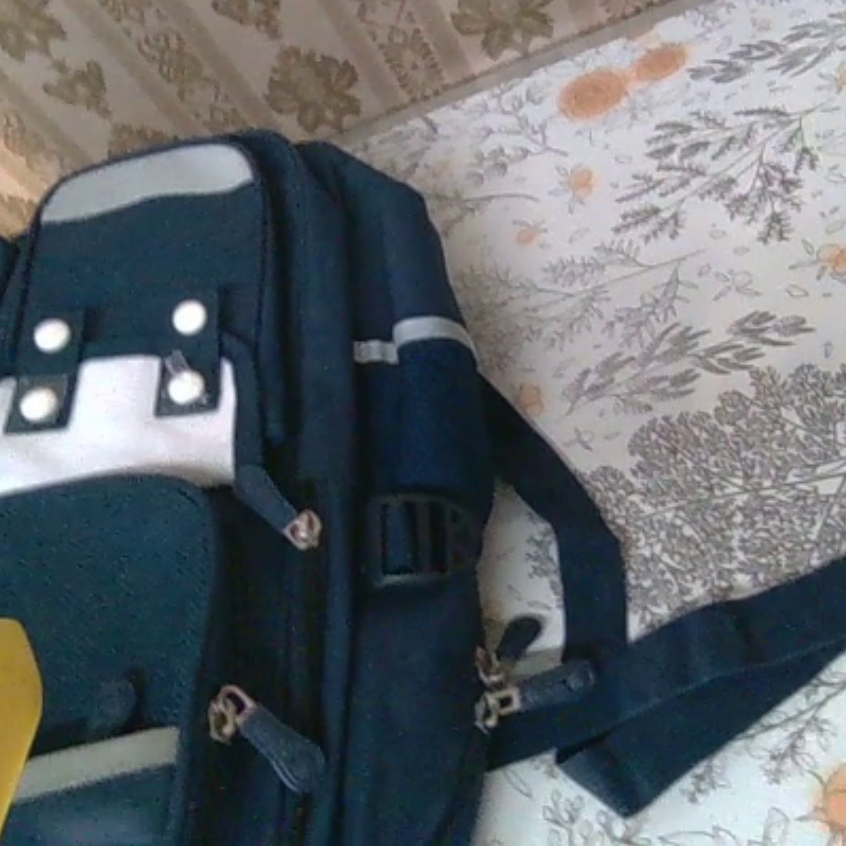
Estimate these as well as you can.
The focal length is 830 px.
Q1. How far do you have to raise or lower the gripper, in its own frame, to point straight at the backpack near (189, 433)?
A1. down 0.096 meters

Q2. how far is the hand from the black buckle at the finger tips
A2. 0.204 meters

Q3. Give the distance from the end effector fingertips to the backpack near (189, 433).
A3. 0.245 meters

